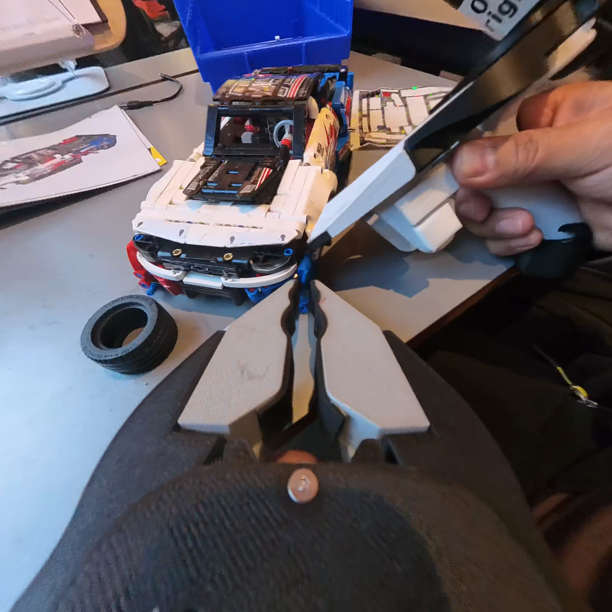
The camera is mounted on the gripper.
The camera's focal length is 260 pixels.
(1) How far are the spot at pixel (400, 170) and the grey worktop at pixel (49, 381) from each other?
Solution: They're about 22.5 cm apart.
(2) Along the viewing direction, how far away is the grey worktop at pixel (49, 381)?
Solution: 15.1 cm from the camera.
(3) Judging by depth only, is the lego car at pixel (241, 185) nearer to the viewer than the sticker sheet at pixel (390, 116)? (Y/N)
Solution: Y
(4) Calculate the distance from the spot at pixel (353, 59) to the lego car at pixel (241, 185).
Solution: Straight line: 45.6 cm.
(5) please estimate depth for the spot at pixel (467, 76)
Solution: 12.6 cm.
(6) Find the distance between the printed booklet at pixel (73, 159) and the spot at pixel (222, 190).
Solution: The distance is about 28.4 cm.
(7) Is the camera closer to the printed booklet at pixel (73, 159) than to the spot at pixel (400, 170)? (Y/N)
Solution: N
